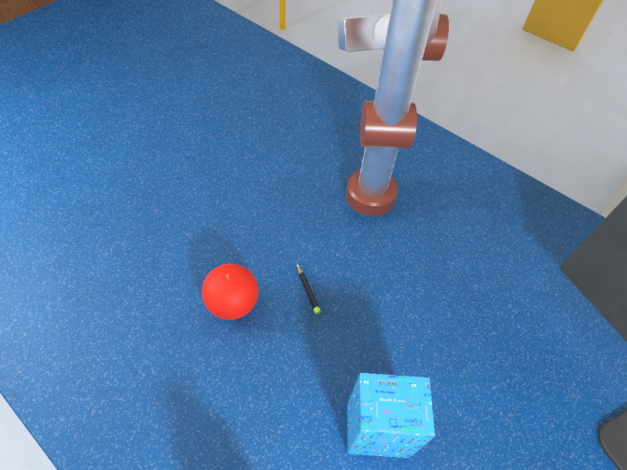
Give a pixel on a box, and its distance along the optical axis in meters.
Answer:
(389, 415), 0.494 meters

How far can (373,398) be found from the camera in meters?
0.503

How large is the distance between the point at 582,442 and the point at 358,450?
294 mm

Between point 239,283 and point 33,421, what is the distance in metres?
0.313

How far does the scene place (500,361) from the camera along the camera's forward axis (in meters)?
0.667

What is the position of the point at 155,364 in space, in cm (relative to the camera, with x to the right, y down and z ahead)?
(-21.8, 17.8, 63.8)

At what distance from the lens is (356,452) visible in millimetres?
577

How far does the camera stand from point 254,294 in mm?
650

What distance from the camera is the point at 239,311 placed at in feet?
2.101

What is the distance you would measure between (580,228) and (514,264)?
15.3 centimetres

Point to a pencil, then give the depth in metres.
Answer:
(309, 291), 0.705 metres

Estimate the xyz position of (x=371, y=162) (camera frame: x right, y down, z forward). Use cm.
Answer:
(8.9, -11.2, 72.6)

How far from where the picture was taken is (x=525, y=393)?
2.109 feet

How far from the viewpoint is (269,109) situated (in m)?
0.948

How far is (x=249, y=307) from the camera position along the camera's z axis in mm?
648
